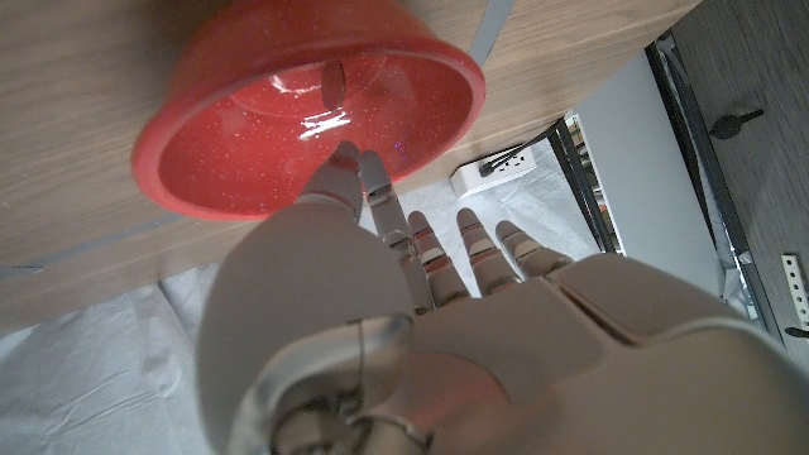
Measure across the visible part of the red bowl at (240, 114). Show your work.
True span: about 13.4 cm
Edge pixels: (162, 109), (479, 109)
Span in pixels = 479 - 162 = 317 px
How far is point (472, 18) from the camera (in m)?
0.166
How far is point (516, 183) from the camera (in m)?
0.611
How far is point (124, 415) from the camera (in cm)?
51.0
